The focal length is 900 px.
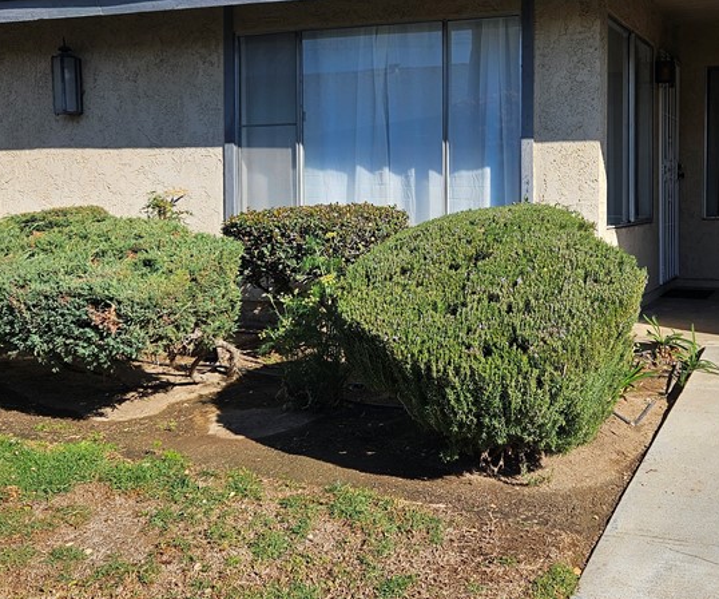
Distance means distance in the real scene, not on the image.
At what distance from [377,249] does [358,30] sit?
3.63 meters

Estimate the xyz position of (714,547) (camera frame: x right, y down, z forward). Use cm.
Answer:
(142, 99, 356)

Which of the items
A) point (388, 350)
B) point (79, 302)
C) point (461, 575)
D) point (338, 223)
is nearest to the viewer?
point (461, 575)

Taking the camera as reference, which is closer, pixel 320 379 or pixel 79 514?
pixel 79 514

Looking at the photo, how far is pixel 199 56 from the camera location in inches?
335

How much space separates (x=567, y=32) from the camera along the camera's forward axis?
6846mm

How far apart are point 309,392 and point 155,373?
151 cm

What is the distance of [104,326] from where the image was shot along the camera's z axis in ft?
17.8

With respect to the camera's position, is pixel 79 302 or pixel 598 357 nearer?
pixel 598 357

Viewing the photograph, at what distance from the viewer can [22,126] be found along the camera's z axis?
952 cm

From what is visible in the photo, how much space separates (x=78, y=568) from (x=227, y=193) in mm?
5173

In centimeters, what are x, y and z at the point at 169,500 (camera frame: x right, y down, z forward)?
(-88, 93, 439)

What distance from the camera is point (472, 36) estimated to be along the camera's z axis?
7356 millimetres

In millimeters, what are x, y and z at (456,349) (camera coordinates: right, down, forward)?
(433, 219, 3987)

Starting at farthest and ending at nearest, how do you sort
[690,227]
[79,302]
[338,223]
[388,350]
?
[690,227], [338,223], [79,302], [388,350]

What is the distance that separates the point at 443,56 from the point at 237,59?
205 cm

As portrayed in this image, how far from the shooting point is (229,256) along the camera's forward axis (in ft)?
20.4

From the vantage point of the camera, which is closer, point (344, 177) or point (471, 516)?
point (471, 516)

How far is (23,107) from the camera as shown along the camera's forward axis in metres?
9.49

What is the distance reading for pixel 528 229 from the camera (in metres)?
4.87

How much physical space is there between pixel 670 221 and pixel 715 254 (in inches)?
31.5

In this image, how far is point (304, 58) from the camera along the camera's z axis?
319 inches

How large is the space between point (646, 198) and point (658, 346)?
262 cm
